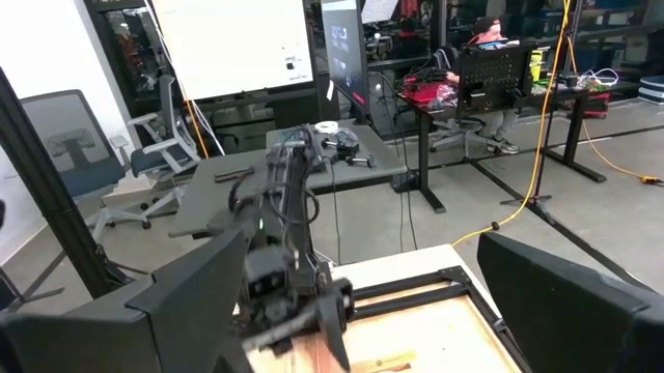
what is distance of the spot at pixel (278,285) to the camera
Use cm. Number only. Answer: 36.0
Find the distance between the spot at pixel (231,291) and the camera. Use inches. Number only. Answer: 3.7
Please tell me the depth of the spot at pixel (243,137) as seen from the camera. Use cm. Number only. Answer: 339.3
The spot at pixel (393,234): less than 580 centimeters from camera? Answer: Yes
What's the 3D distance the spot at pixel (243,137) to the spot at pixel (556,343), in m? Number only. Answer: 3.509
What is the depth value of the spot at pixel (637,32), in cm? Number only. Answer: 403.4
